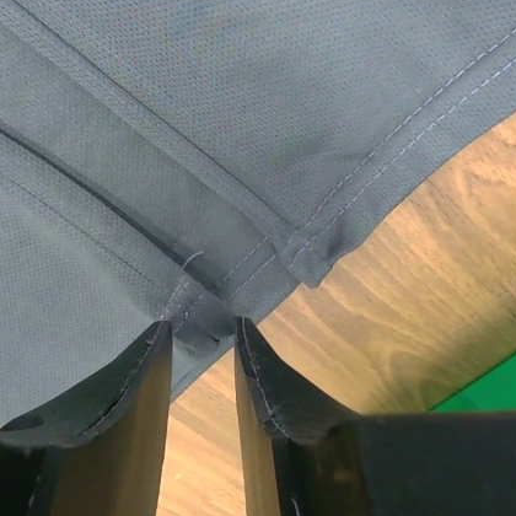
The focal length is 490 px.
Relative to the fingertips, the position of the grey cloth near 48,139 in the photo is higher.
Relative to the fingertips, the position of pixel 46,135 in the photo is higher.
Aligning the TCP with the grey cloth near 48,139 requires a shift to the left.
